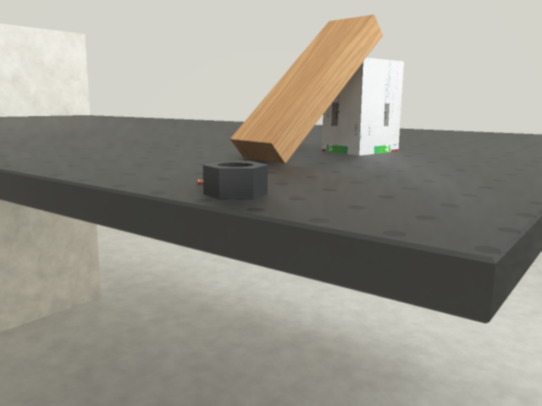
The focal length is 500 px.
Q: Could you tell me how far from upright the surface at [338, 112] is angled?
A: 0°
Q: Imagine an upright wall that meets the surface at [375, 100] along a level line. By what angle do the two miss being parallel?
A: 0°
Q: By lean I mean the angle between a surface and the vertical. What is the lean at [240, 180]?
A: 0°
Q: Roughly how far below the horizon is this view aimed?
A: 12°
